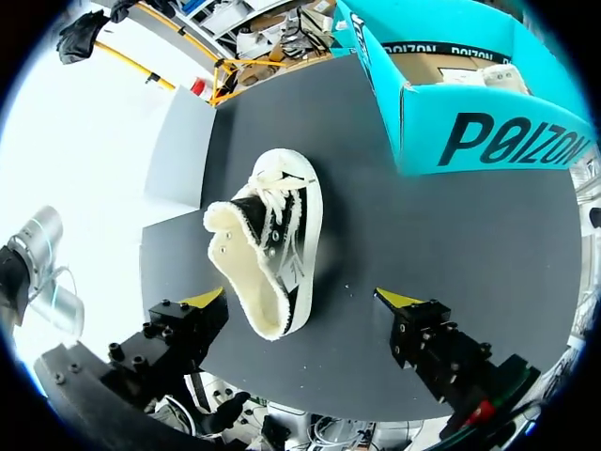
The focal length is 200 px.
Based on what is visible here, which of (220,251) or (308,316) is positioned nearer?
(220,251)

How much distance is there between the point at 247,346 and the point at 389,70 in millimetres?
405

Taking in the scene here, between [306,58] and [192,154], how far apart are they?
1.534 metres

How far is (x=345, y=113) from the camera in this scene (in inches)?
11.01

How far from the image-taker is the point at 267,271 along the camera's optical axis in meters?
0.180

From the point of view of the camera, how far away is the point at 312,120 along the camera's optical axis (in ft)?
0.996

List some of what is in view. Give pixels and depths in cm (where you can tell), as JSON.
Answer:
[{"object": "teal shoebox", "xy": [470, 93]}, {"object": "grey box", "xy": [177, 151], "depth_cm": 33.6}, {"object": "shoe", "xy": [272, 250], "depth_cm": 19.1}]

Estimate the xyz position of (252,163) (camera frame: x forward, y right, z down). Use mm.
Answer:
(343, -91, -112)

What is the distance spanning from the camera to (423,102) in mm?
99

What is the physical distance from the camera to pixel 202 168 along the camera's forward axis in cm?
40.4

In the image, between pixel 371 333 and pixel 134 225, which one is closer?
pixel 371 333

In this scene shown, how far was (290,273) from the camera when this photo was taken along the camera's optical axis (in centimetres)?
21.3

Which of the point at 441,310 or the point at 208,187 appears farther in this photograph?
the point at 208,187

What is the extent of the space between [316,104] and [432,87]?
260 millimetres

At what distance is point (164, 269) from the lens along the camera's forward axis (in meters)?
0.429

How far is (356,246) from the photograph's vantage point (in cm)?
24.2

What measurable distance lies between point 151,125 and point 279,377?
2.277 feet

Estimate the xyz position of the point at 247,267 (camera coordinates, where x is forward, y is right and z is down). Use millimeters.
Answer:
(235, -67, 53)
